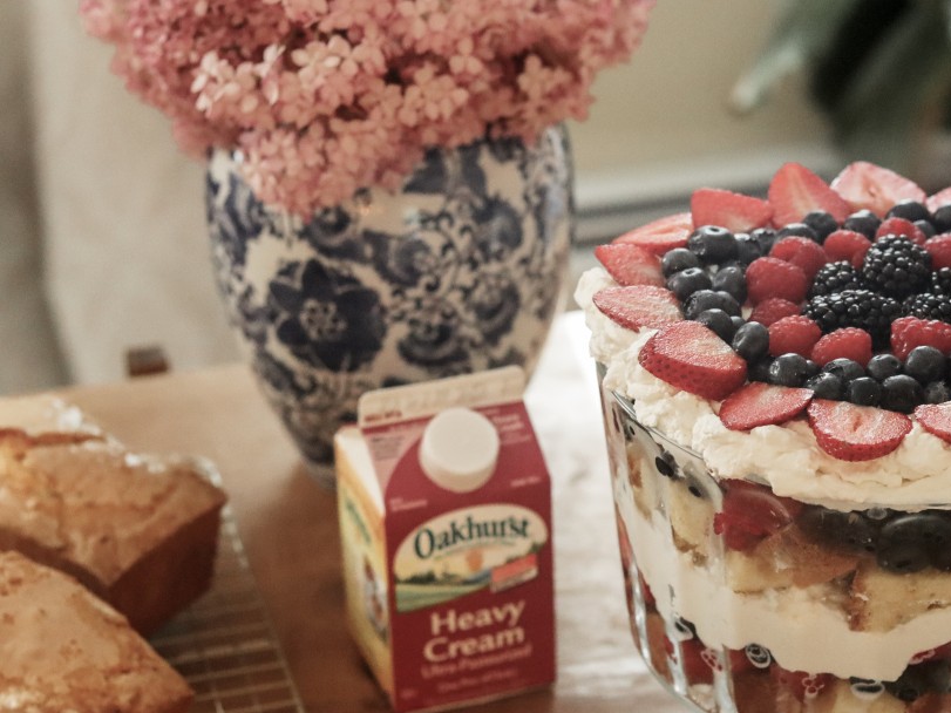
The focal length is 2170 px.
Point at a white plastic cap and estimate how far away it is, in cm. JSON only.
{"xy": [459, 449], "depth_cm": 88.1}
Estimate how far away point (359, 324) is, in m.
0.964
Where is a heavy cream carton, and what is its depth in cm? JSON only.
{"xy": [448, 541], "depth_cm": 88.2}
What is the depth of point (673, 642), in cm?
80.2
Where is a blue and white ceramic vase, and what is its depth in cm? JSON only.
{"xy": [394, 279], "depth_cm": 95.3}
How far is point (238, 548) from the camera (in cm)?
100.3
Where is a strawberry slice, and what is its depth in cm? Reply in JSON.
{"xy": [693, 360], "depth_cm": 75.0}
